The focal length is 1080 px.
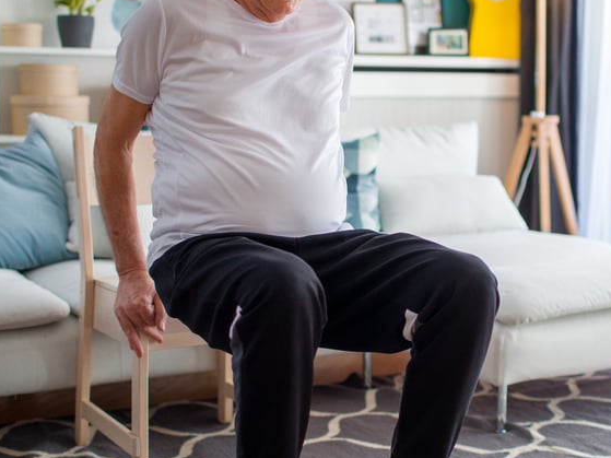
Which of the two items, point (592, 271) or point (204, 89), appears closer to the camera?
point (204, 89)

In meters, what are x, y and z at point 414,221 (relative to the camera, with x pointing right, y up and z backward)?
(0.35, 0.02, -3.44)

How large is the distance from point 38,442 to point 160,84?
113cm

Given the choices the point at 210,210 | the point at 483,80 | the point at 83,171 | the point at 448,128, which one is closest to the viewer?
the point at 210,210

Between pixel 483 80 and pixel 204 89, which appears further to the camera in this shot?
pixel 483 80

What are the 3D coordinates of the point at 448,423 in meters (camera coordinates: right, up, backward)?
(0.23, -0.32, -1.73)

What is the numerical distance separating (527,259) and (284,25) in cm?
135

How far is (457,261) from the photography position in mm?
1724

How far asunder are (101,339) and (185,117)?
0.98m

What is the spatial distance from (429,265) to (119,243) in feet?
1.82

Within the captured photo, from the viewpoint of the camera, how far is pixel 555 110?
14.8 ft

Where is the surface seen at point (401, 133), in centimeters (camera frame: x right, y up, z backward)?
(34, 33, -376)

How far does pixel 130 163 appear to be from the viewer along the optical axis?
6.36 ft

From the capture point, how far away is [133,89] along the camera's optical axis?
1.89 m

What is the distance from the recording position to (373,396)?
9.95 feet

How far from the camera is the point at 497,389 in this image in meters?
2.91

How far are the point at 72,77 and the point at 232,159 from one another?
2.05m

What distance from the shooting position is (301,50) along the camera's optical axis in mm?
1936

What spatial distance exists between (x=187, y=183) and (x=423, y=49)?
280cm

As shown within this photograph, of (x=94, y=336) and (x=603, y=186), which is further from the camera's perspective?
(x=603, y=186)

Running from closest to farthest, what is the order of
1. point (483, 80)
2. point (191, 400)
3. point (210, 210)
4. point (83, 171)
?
point (210, 210) < point (83, 171) < point (191, 400) < point (483, 80)

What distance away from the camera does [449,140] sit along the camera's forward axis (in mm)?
3817

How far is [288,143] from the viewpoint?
6.23ft
